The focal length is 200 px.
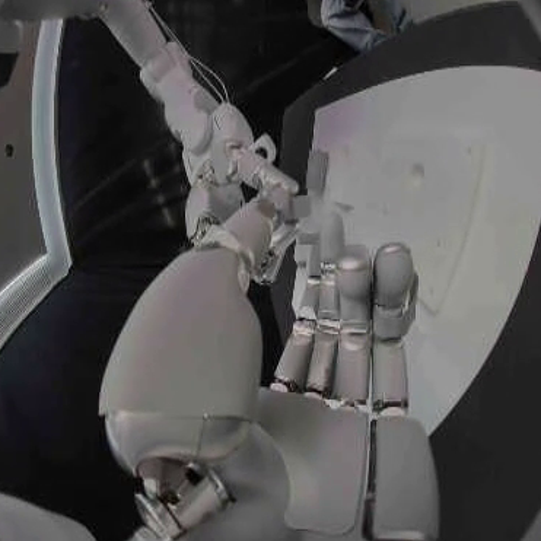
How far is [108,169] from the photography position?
3.674 ft

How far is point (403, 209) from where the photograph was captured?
0.526ft

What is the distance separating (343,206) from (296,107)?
0.381 meters

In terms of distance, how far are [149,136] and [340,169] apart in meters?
1.405

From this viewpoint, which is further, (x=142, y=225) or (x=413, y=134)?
(x=142, y=225)

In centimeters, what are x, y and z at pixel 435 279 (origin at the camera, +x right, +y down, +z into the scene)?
(13.0, 0.5, 12.5)

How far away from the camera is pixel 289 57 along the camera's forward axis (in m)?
1.041

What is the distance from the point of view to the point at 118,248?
55.88 inches

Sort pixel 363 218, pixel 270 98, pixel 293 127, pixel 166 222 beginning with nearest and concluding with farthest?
pixel 363 218
pixel 293 127
pixel 270 98
pixel 166 222

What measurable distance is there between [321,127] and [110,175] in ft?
5.177

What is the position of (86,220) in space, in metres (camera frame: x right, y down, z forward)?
(-1.555, -0.352, 1.228)

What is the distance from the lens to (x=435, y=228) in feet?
0.410

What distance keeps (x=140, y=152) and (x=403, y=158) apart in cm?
155.4

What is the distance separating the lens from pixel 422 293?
0.455ft

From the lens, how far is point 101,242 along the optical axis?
1356 mm

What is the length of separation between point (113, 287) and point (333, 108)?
179.0 centimetres

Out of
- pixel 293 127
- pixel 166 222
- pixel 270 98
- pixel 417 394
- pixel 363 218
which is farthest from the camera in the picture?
pixel 166 222

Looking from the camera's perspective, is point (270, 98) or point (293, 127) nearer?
point (293, 127)

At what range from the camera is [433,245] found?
12.7 centimetres

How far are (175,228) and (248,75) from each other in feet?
3.501

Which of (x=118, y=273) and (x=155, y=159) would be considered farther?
(x=118, y=273)

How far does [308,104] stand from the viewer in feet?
1.361

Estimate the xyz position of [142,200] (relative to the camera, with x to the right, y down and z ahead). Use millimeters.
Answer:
(-983, -439, 1304)
